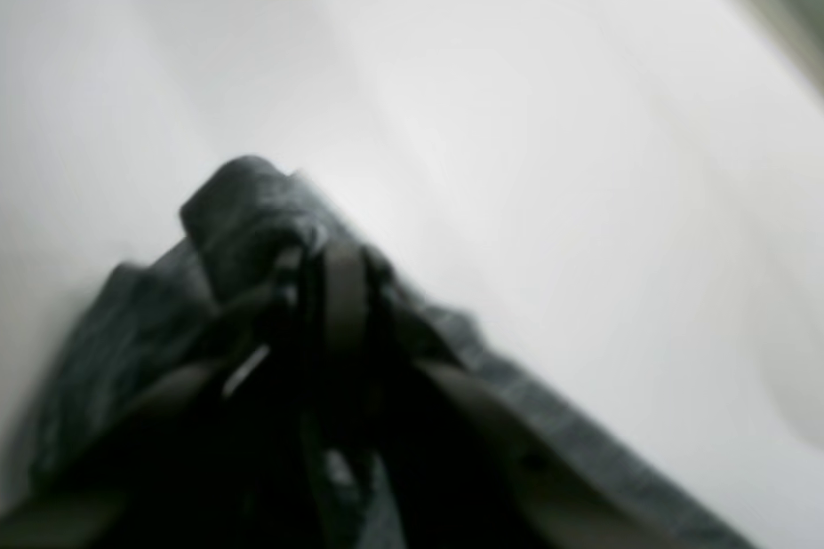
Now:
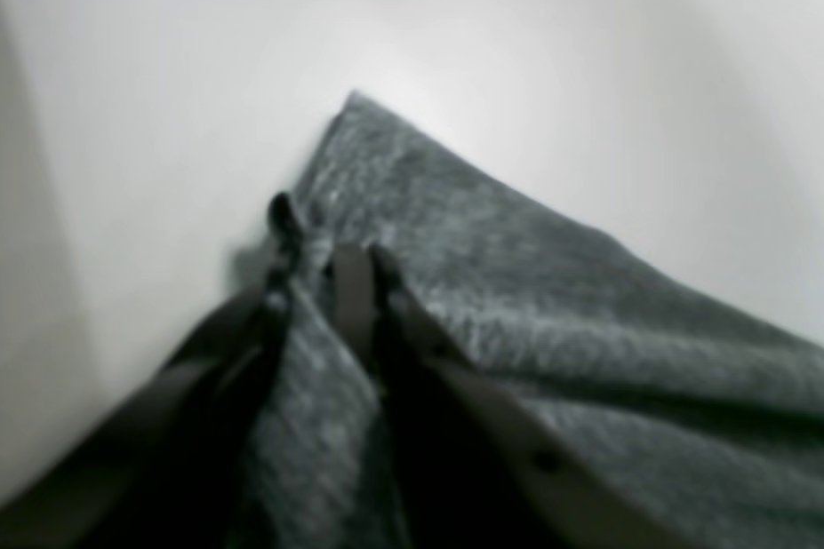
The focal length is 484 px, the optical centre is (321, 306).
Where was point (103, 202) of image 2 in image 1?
out of view
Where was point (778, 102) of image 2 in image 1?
[481, 236]
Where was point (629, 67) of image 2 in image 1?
[383, 201]
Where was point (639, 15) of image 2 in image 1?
[392, 171]
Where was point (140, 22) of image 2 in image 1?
[43, 118]
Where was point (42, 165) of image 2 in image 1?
out of view
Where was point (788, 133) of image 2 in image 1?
[486, 256]
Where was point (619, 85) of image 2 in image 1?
[375, 211]
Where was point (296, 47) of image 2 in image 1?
[153, 152]
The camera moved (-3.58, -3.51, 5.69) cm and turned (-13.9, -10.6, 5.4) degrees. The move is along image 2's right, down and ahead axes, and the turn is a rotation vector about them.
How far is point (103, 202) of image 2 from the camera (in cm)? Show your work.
Match in image 1: out of view, so can't triangulate
Depth by eye ≈ 13.1 cm
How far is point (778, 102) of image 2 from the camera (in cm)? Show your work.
Match in image 1: (481, 236)
Lens distortion: too large to triangulate
Depth by eye ≈ 16.7 cm
